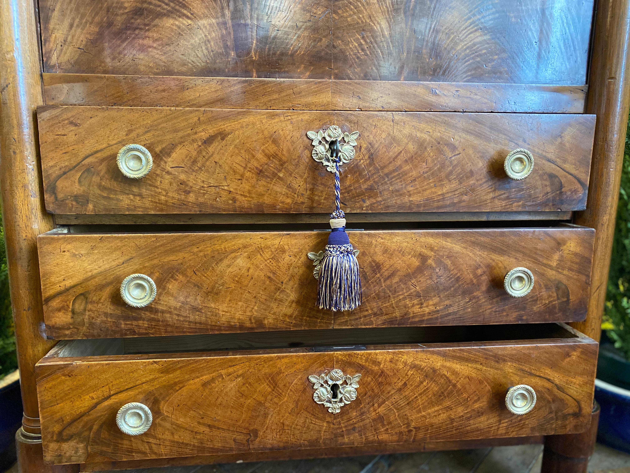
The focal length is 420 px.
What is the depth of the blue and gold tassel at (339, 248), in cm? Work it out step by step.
Edge pixels: (347, 140), (338, 310)
Actual size ≈ 24.1 cm
Size in pixels = √((347 − 338)² + (310 − 140)²) = 170 px
Distance = focal length × actual size / size in pixels = 420 × 24.1 / 170 = 59.5 cm
